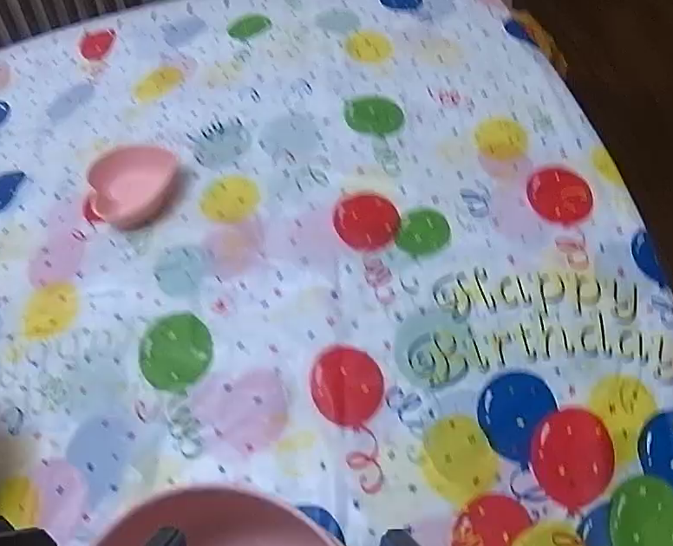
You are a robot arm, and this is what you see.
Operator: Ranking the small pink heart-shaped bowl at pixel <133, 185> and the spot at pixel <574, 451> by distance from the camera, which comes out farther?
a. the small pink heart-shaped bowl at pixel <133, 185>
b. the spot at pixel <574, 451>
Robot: a.
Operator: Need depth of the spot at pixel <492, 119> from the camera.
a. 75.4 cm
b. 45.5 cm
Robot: b.
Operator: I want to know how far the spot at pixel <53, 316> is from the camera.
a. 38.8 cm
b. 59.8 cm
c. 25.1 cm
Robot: a.
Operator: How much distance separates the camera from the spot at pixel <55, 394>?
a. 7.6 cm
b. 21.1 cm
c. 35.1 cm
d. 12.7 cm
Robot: c.
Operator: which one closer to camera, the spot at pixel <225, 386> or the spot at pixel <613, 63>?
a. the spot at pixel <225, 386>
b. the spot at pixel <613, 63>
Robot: a.
